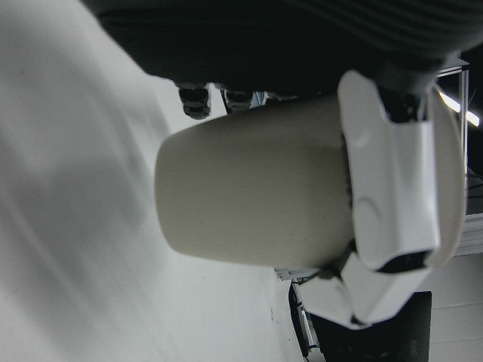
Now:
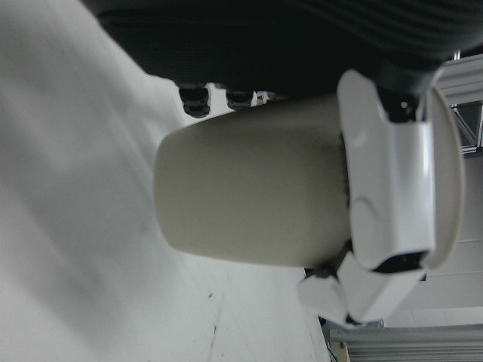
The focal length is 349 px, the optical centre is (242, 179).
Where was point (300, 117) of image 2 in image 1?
moved
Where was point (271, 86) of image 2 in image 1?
on the gripper
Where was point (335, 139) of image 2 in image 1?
moved
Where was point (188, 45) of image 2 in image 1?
on the gripper
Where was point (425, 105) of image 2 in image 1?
on the gripper
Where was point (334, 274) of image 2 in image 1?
on the gripper
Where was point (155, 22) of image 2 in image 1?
on the gripper
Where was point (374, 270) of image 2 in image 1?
on the gripper
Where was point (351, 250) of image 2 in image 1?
on the gripper
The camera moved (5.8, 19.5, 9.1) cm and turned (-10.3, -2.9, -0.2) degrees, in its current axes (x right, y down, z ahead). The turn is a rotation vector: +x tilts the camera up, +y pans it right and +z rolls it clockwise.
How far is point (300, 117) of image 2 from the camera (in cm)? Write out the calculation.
Same point in image 1: it moved, so can't triangulate
Depth ≈ 10.8 cm
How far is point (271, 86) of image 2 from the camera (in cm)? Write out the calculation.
Same point in image 1: it moves with the camera, so can't triangulate
Depth ≈ 10.1 cm
